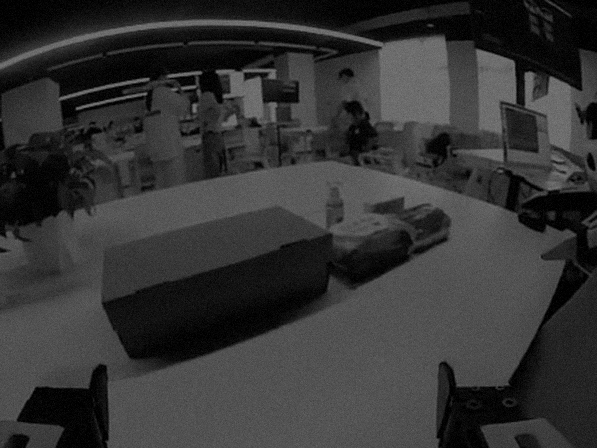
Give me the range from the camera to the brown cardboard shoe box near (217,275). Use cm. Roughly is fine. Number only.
31

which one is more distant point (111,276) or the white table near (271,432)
point (111,276)

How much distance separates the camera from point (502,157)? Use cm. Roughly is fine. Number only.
202

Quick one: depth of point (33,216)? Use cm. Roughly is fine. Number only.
38

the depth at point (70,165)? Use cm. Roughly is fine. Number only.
46

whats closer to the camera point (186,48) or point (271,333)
point (271,333)

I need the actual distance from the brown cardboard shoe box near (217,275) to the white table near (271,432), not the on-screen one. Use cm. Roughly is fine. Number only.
18

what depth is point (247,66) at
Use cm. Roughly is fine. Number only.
674

